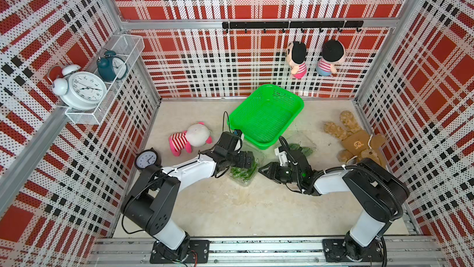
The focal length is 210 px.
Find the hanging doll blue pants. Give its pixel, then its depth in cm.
(333, 51), 93.8 cm
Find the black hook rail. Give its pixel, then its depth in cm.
(320, 24), 91.0 cm
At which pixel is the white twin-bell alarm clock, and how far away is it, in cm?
(77, 90), 62.3 cm
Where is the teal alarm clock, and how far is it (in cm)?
(111, 67), 72.4 cm
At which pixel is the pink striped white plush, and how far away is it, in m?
(198, 134), 1.001 m
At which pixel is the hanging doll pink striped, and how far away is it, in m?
(296, 54), 0.956 m
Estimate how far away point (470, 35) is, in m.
0.64
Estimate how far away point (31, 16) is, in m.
0.56
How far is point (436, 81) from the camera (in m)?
0.76
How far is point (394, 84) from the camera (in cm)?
98.4
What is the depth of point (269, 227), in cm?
80.9
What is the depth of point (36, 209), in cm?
56.6
